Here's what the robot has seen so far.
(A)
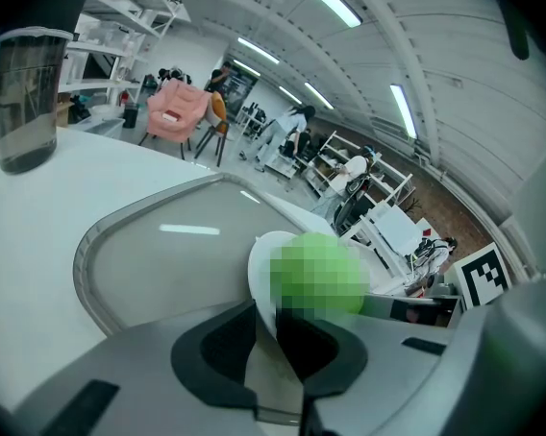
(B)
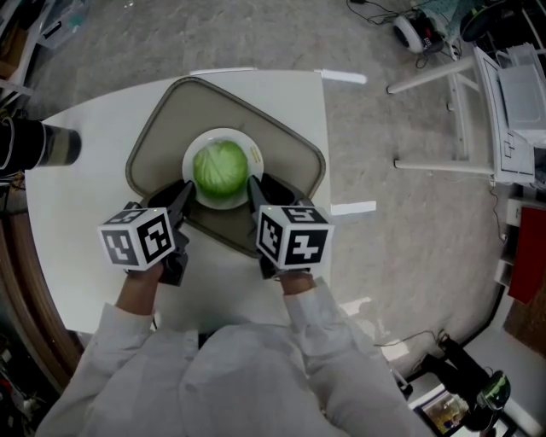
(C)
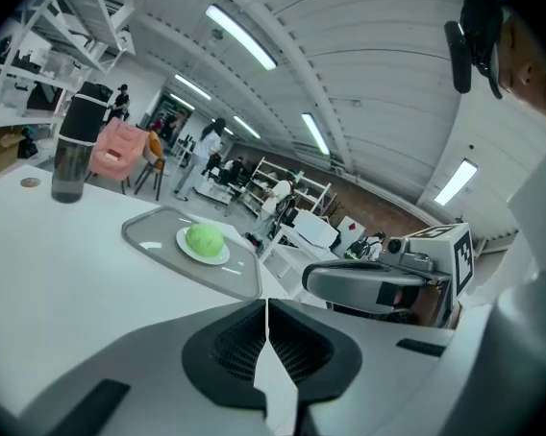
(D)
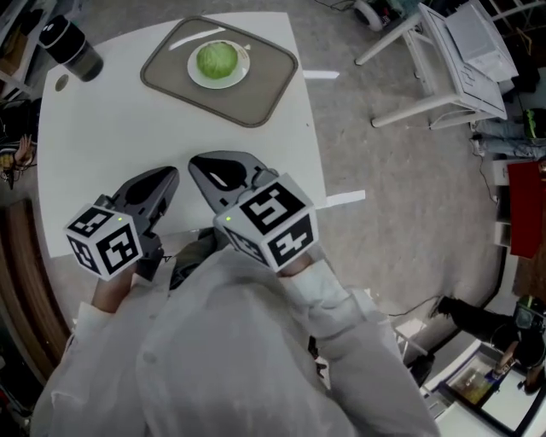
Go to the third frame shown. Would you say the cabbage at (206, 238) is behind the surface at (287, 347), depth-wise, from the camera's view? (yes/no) Yes
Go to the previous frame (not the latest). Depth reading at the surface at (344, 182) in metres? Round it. 3.9m
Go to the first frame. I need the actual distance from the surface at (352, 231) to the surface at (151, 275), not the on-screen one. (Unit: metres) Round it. 1.3m
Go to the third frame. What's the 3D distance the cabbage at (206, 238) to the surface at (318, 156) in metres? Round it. 4.3m
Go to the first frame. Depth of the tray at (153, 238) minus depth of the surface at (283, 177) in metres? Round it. -3.4m
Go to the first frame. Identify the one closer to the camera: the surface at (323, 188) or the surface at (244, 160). The surface at (244, 160)
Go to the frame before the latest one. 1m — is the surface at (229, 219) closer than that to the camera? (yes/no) No
